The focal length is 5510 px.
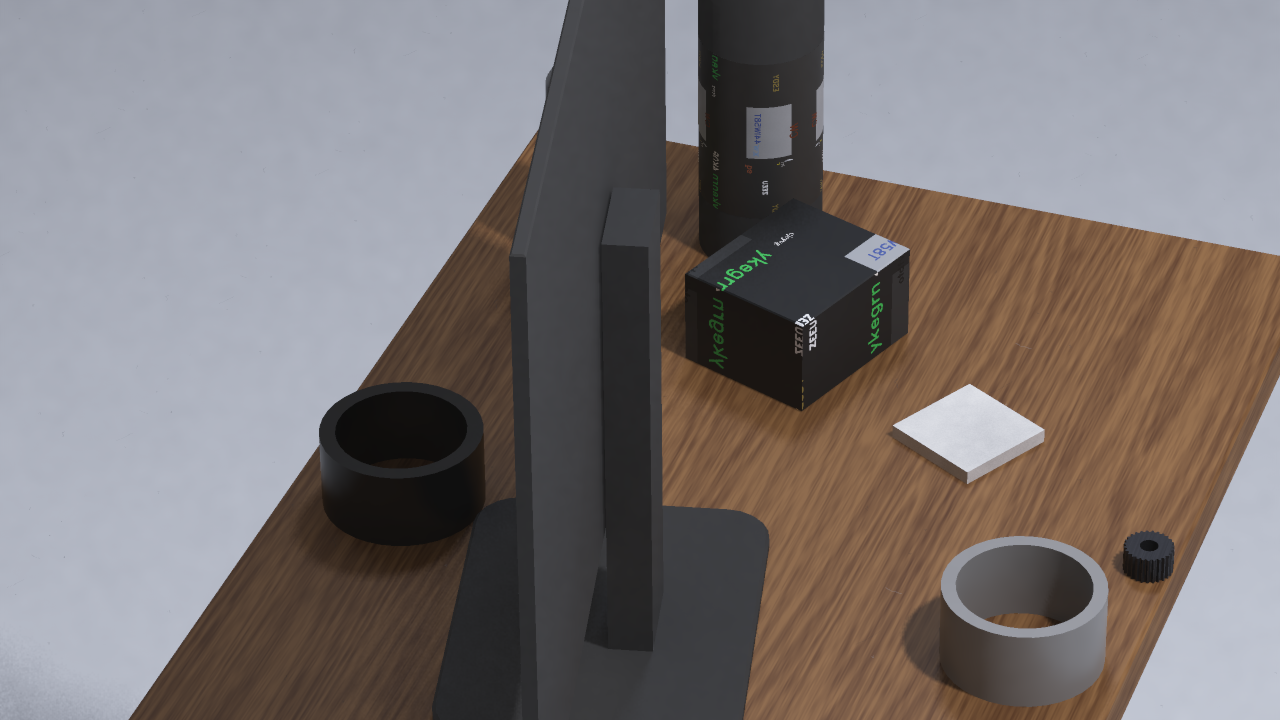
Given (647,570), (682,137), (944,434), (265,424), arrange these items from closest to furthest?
(647,570) < (944,434) < (265,424) < (682,137)

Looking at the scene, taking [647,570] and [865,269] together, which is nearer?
[647,570]

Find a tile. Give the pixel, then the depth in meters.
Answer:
(968,433), 3.218 meters

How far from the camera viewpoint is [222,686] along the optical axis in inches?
119.86

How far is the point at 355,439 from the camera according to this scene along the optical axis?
319.4cm

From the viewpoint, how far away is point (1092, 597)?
302.4 centimetres

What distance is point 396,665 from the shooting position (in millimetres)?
3058

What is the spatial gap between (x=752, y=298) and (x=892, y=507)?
159 millimetres

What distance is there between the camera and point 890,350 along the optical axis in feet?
10.836

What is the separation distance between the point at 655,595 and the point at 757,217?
37.7cm

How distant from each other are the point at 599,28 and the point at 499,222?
587 mm

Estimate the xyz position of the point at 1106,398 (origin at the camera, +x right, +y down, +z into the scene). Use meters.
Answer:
(0.276, 0.023, 3.260)

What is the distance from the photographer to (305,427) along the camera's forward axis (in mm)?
4770

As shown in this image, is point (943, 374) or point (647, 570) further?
point (943, 374)

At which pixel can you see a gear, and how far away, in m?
(1148, 557), 3.106 m

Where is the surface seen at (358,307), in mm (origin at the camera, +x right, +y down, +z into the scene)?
(-251, -47, 4919)

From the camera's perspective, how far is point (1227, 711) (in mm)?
4437

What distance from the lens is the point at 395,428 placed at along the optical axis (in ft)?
10.515

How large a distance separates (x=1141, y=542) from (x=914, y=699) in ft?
0.592
